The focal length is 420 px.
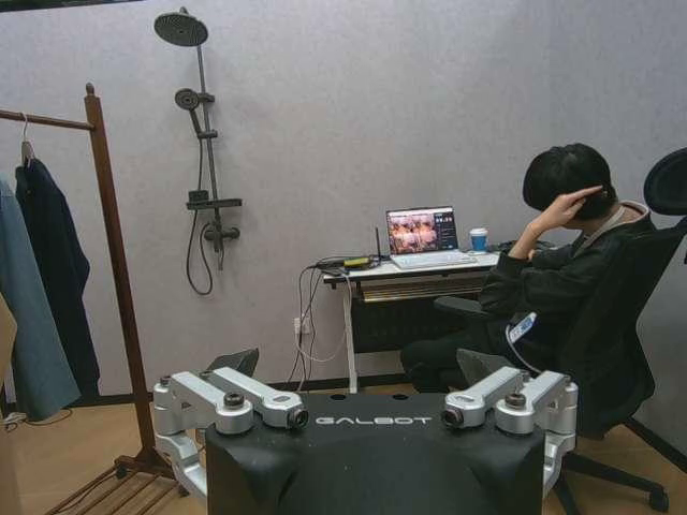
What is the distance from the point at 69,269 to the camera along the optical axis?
3.715 feet

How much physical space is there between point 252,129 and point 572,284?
5.720 ft

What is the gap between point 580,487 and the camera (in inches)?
57.40

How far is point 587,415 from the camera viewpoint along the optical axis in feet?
3.734

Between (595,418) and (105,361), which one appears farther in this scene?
(105,361)

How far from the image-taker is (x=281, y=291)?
233.4 cm

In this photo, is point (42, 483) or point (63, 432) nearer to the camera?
point (42, 483)

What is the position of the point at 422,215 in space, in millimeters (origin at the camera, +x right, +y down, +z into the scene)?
(417, -225, 2101)

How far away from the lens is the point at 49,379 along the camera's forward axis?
0.977m

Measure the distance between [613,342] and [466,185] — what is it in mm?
1241

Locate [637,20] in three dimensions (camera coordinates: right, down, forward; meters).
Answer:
(1.096, -0.881, 1.536)

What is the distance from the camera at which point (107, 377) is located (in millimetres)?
2389

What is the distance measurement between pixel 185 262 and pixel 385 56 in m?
1.533

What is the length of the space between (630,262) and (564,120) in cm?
136.0

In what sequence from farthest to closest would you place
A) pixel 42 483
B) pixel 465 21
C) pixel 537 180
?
pixel 465 21
pixel 42 483
pixel 537 180

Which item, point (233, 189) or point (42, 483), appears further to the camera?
point (233, 189)

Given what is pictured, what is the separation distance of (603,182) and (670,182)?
5.20 inches

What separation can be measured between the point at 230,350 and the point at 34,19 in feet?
6.588

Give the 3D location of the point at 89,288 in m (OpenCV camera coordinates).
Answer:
(-1.382, 0.155, 2.318)

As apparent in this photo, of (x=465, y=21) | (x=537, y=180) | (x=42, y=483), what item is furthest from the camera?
(x=465, y=21)

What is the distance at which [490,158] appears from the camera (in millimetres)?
2226

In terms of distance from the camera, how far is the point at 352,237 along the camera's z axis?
7.518ft

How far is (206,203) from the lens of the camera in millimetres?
2151
